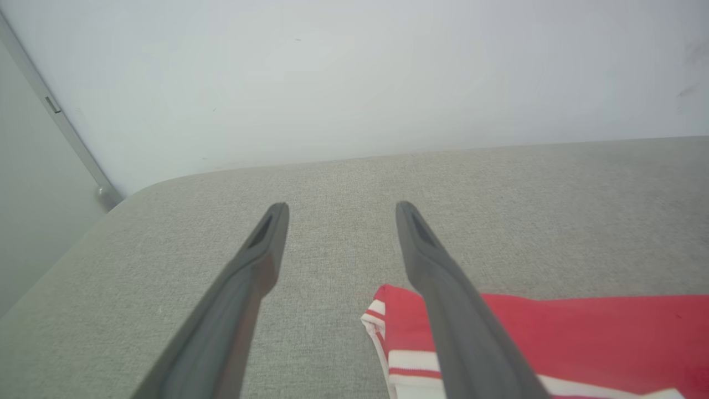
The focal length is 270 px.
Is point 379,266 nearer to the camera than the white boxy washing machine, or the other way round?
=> no white boxy washing machine visible
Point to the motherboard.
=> no motherboard in view
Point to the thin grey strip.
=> 61,119
